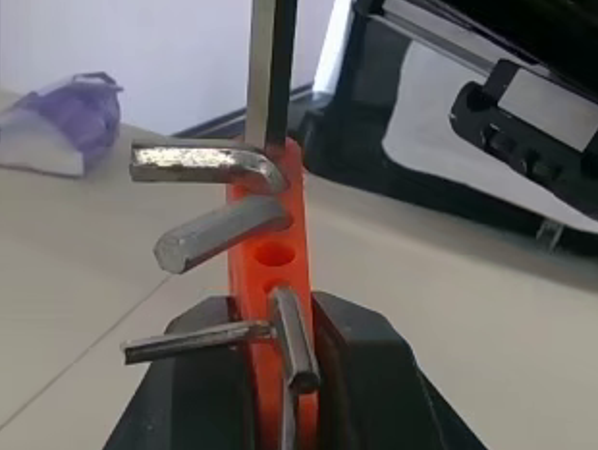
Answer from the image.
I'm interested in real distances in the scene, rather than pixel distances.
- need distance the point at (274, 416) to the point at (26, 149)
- 69.3 cm
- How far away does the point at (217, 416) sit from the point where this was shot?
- 6.8 cm
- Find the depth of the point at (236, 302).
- 9.2 cm
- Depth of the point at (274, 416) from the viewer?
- 7.8 cm
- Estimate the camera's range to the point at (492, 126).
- 12.6 cm
